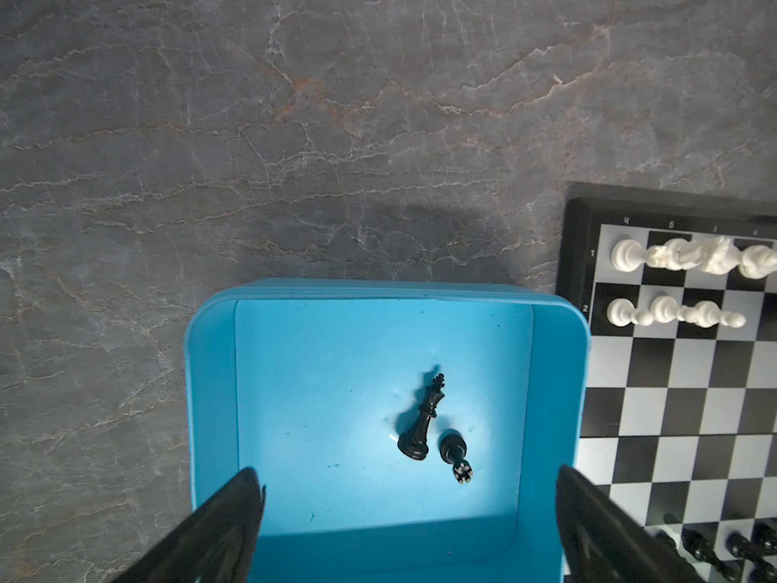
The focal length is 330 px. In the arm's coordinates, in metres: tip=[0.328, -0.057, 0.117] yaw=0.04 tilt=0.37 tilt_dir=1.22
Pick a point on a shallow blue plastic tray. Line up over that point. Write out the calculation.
Shallow blue plastic tray: pixel (210, 378)
Going straight down, the gripper lands at: (380, 362)
Error right in the picture: about -0.082 m
Error up in the picture: about 0.008 m, ignoring height (the point only appears below the landing spot because of the viewpoint)
Picture right, in the arm's axes = (cos(yaw), sin(yaw)) = (cos(0.04), sin(0.04)) = (0.999, 0.040)
Picture up, in the arm's axes = (-sin(yaw), cos(yaw)) = (-0.040, 0.999)
Move = error right * picture right + error up * picture up = -0.082 * (0.999, 0.040) + 0.008 * (-0.040, 0.999) = (-0.082, 0.005) m
New position = tip + move = (0.328, -0.057) + (-0.082, 0.005) = (0.246, -0.052) m
Length of the move = sqrt((-0.082)^2 + 0.005^2) = 0.082 m
Lined up before the move (within 0.02 m)? 0.082 >= 0.02, so no
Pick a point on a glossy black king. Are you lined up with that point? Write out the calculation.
Glossy black king: pixel (421, 421)
Going straight down, the gripper lands at: (380, 362)
Error right in the picture: about 0.024 m
Error up in the picture: about -0.033 m
Picture right, in the arm's axes = (cos(yaw), sin(yaw)) = (cos(0.04), sin(0.04)) = (0.999, 0.040)
Picture up, in the arm's axes = (-sin(yaw), cos(yaw)) = (-0.040, 0.999)
Move = error right * picture right + error up * picture up = 0.024 * (0.999, 0.040) + (-0.033) * (-0.040, 0.999) = (0.025, -0.032) m
New position = tip + move = (0.328, -0.057) + (0.025, -0.032) = (0.353, -0.089) m
Length of the move = sqrt(0.025^2 + (-0.032)^2) = 0.041 m
Lined up (within 0.02 m)? 0.041 >= 0.02, so no
